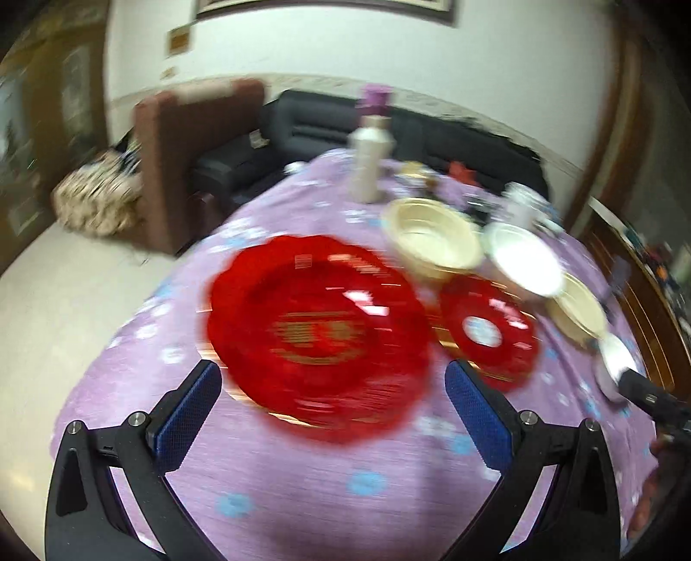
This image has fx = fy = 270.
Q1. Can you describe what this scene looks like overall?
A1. A gripper with two dark jaws with blue pads reaches over a table covered by a purple flowered cloth. On the table are a big shiny red dish, a smaller red one, several cream and white bowls, and a pale bottle with a purple top. Behind the table are a black sofa and a brown piece of furniture in a room with light walls.

Q2. I want to know how far point (x=512, y=113) is from the camera. I need it in cm. Round it. Write numbers in words.
A2. One hundred eighteen centimetres

Q3. Find the distance between point (x=507, y=144) and the camera. I need it in cm. Round it. Write numbers in words.
A3. One hundred twenty-three centimetres

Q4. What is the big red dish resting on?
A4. The table with the flowered cloth

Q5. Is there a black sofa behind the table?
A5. Yes, there is.

Q6. Say the depth of the purple flowered tablecloth @ (x=302, y=483). I need it in cm. Round it. Write numbers in words.
A6. Fifteen centimetres

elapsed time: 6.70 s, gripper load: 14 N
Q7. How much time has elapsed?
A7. 6.70 s

